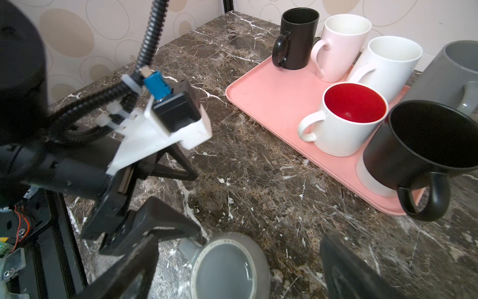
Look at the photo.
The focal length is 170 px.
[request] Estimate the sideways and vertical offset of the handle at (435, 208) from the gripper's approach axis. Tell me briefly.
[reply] Shift 19.0 cm to the right and 3.3 cm down.
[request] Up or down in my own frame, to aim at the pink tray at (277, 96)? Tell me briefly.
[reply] In the picture, up.
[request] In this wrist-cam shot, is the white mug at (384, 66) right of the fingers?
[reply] yep
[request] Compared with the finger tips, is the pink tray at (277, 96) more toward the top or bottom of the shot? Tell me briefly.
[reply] The pink tray at (277, 96) is nearer the top of the shot than the finger tips.
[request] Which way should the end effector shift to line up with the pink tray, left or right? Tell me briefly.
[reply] Hmm, right.
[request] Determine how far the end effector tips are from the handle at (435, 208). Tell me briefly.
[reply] The fingertips are 20.1 cm from the handle at (435, 208).
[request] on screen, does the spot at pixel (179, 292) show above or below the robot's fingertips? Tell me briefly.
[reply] The spot at pixel (179, 292) appears below the robot's fingertips in the camera image.
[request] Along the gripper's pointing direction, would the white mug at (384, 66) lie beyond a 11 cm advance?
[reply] yep
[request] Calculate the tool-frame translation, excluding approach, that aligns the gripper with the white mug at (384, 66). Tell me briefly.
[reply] Go 24.5 cm to the right and 7.5 cm up.
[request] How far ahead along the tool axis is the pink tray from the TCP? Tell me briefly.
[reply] 32.3 cm more.
